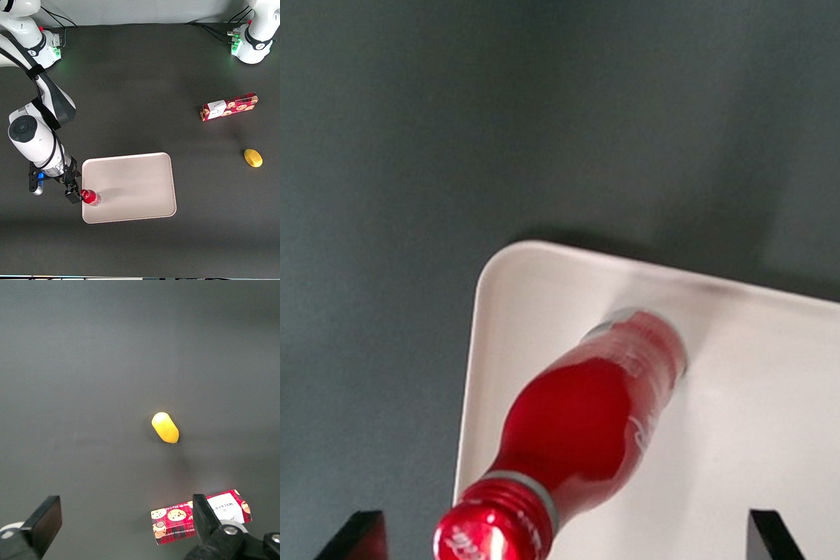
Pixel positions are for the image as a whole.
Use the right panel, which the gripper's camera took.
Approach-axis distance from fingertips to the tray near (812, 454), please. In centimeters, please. 15.7 cm
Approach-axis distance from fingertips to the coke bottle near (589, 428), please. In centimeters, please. 5.3 cm
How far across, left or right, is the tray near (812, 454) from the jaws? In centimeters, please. right: 11.9 cm
